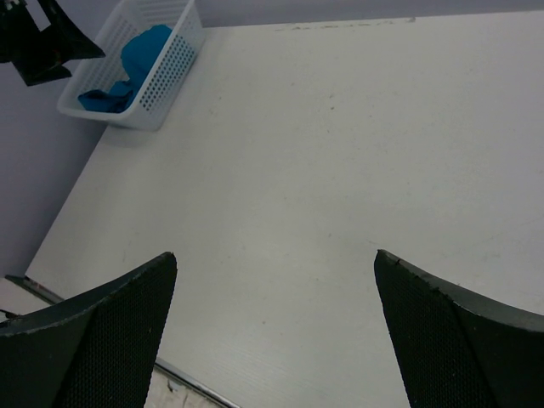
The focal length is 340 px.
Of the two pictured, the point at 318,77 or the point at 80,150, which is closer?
the point at 318,77

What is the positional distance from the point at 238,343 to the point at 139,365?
0.410 metres

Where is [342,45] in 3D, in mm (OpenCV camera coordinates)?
(120, -312, 632)

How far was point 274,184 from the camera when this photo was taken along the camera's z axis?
1.874 feet

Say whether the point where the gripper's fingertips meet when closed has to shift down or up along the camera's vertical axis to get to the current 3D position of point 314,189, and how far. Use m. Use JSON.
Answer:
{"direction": "up", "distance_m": 0.049}

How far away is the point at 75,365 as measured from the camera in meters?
0.074

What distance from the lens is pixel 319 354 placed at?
0.442 m

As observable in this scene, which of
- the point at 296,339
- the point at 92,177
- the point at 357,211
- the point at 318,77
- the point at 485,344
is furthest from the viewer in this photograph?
the point at 92,177

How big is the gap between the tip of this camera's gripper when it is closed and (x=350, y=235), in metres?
0.355

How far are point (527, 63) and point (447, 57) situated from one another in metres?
0.110

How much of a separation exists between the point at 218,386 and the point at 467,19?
70.2 centimetres

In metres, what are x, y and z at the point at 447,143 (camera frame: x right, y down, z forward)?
(0.246, -0.096, 0.485)

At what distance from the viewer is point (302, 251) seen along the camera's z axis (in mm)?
507

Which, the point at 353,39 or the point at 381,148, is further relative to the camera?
the point at 353,39

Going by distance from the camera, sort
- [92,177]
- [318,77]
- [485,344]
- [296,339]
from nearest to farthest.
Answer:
1. [485,344]
2. [296,339]
3. [318,77]
4. [92,177]

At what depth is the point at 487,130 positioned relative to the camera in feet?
1.540

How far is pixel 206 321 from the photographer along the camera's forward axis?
1.716 feet

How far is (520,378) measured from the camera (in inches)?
2.39

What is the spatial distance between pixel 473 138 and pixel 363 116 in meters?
0.169

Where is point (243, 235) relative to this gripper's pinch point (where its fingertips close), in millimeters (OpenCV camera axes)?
(-57, 26, 406)

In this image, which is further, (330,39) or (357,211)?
(330,39)

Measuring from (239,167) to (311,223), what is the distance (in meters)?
0.185

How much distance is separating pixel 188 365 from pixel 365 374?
26.6 cm

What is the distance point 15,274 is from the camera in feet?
2.474

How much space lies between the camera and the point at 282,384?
445 mm

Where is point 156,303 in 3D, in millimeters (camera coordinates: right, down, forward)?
(-45, 35, 123)

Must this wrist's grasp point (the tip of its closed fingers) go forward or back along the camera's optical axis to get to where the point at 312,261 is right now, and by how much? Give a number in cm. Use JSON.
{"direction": "forward", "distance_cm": 34.6}
